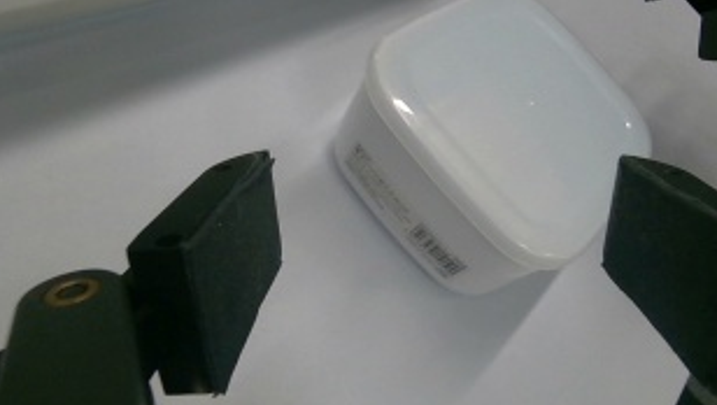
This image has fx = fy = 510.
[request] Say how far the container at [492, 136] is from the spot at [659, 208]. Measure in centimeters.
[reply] Approx. 10.8 centimeters.
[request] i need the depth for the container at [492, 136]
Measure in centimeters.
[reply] Approx. 18.9 centimeters.
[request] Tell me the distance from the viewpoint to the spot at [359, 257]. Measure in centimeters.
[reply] Approx. 22.0 centimeters.
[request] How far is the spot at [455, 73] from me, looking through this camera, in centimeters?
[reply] Approx. 19.6 centimeters.
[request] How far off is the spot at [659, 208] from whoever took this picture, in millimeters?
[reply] Approx. 85 millimeters.
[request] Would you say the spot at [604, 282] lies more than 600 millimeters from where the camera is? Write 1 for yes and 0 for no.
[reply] 0
